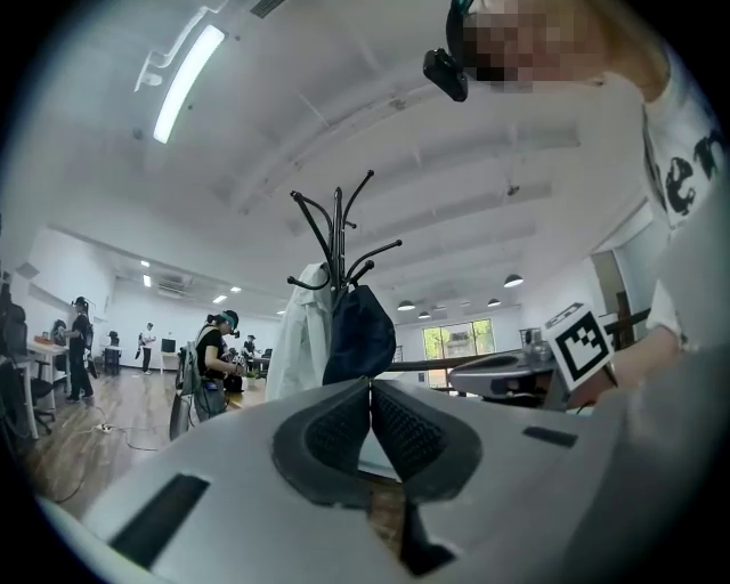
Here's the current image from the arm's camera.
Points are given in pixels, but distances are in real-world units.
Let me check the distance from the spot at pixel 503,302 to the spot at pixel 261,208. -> roughly 8.10 m
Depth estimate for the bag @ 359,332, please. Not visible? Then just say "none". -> roughly 0.35 m
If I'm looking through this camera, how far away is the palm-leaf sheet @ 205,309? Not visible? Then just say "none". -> none
